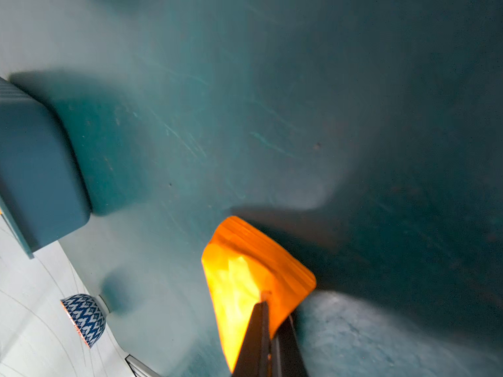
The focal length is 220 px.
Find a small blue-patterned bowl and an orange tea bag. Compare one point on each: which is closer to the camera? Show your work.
Small blue-patterned bowl: pixel (86, 314), depth ≈ 46.6 cm
Orange tea bag: pixel (252, 271), depth ≈ 9.3 cm
Comparison: 9.3 < 46.6
Closer: orange tea bag
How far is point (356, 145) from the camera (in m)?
0.071
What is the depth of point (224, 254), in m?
0.103
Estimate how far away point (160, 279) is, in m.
0.215
